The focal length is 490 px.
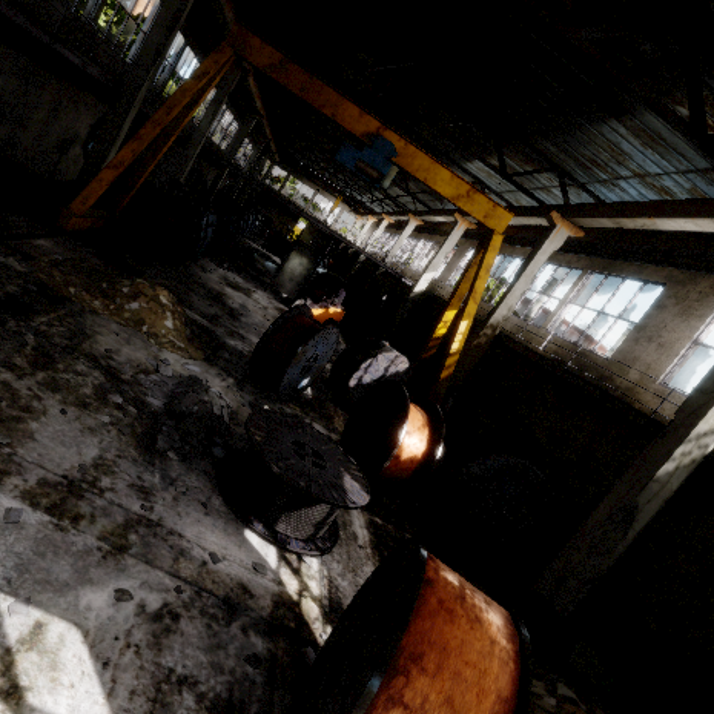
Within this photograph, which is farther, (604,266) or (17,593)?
(604,266)

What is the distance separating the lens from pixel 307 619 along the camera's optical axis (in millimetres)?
5574

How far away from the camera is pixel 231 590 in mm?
5219

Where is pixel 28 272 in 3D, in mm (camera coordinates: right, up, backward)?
(-6336, 1631, -8874)

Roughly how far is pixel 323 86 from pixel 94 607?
1311cm

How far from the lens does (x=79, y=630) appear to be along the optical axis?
3831 mm

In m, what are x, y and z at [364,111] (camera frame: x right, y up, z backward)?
(0.17, 6.80, -13.33)

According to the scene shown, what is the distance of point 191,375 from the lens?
8866 mm

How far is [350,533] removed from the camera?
7.82m

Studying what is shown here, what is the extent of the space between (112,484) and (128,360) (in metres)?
3.38

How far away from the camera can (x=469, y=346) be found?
15818 mm

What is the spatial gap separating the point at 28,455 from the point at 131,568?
1709 mm

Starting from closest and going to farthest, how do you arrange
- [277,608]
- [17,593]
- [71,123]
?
[17,593], [277,608], [71,123]

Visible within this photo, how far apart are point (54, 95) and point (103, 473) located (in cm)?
1440

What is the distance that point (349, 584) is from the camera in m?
6.64

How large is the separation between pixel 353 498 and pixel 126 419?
335 cm

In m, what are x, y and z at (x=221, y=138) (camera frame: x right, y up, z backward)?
(-11.17, 17.91, -38.68)

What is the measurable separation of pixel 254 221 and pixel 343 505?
123 feet

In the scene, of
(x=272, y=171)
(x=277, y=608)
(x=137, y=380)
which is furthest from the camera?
(x=272, y=171)

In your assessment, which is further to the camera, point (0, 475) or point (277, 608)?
point (277, 608)

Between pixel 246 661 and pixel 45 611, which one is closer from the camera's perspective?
pixel 45 611

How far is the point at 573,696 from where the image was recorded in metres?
6.34

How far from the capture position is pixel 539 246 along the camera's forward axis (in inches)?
600
